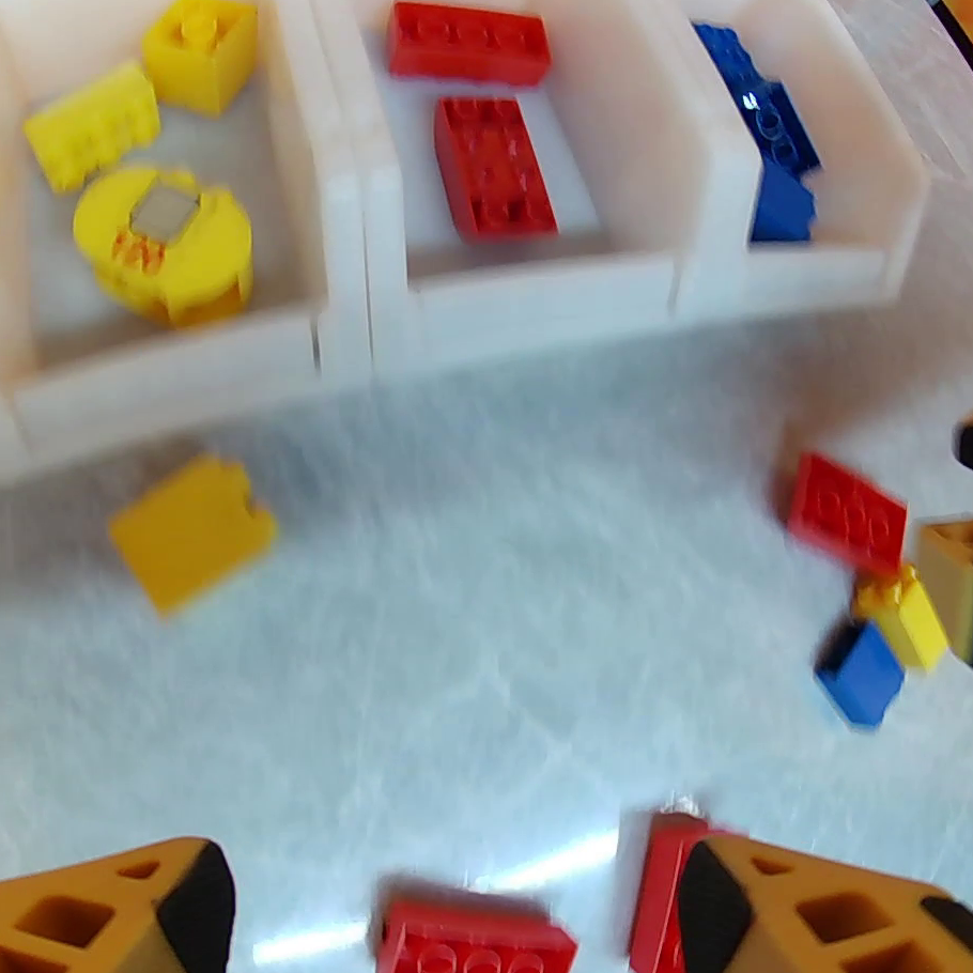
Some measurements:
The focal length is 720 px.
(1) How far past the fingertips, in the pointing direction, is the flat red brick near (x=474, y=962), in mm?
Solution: The flat red brick near (x=474, y=962): 50 millimetres.
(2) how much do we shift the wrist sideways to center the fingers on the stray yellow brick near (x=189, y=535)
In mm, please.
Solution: It comes to 60 millimetres left.
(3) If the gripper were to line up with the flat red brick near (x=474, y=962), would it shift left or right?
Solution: The flat red brick near (x=474, y=962)? right.
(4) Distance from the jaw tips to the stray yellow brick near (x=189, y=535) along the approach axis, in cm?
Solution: About 11.1 centimetres.
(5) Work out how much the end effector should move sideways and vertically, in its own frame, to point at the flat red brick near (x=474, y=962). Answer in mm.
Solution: Move the gripper 19 millimetres right and 143 millimetres down.
